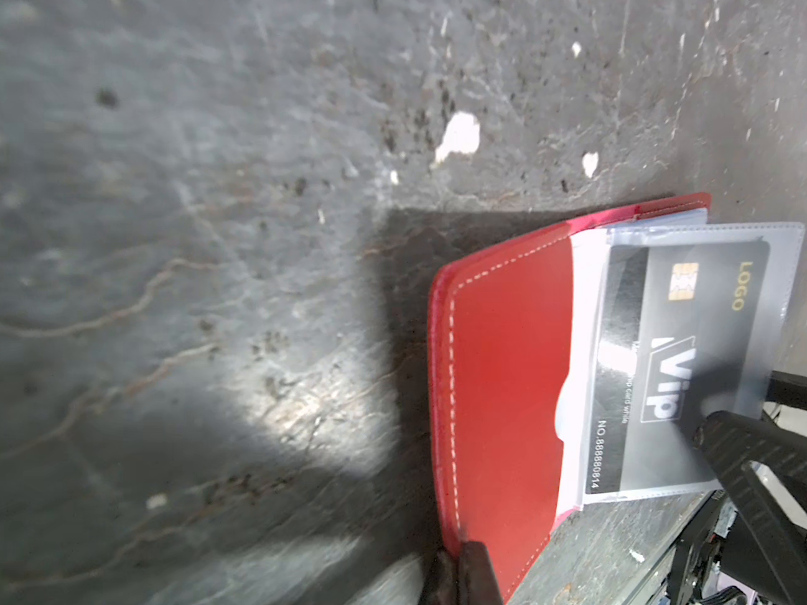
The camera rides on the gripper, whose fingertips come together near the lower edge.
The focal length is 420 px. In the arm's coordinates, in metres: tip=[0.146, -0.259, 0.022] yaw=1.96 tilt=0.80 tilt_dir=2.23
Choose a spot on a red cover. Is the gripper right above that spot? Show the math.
Red cover: pixel (501, 301)
Going straight down, the gripper lands at: (417, 545)
Offset right in the picture ≈ 0.015 m
Offset up in the picture ≈ 0.057 m
Picture right, in the arm's axes = (cos(yaw), sin(yaw)) = (cos(1.96), sin(1.96)) = (-0.379, 0.925)
Picture up, in the arm's axes = (-sin(yaw), cos(yaw)) = (-0.925, -0.379)
Move = offset right × picture right + offset up × picture up = 0.015 × (-0.379, 0.925) + 0.057 × (-0.925, -0.379) = (-0.058, -0.008) m
Target = tip + move = (0.146, -0.259) + (-0.058, -0.008) = (0.088, -0.267) m
Length of the move = √((-0.058)² + (-0.008)²) = 0.059 m
Lined up (within 0.02 m)? 0.059 ≥ 0.02, so no
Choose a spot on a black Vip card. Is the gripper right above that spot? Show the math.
Black Vip card: pixel (683, 293)
Going straight down, the gripper lands at: (417, 545)
Offset right in the picture ≈ 0.081 m
Offset up in the picture ≈ 0.053 m
Picture right, in the arm's axes = (cos(yaw), sin(yaw)) = (cos(1.96), sin(1.96)) = (-0.379, 0.925)
Picture up, in the arm's axes = (-sin(yaw), cos(yaw)) = (-0.925, -0.379)
Move = offset right × picture right + offset up × picture up = 0.081 × (-0.379, 0.925) + 0.053 × (-0.925, -0.379) = (-0.080, 0.055) m
Target = tip + move = (0.146, -0.259) + (-0.080, 0.055) = (0.066, -0.204) m
Length of the move = √((-0.080)² + 0.055²) = 0.097 m
Lined up (within 0.02 m)? 0.097 ≥ 0.02, so no
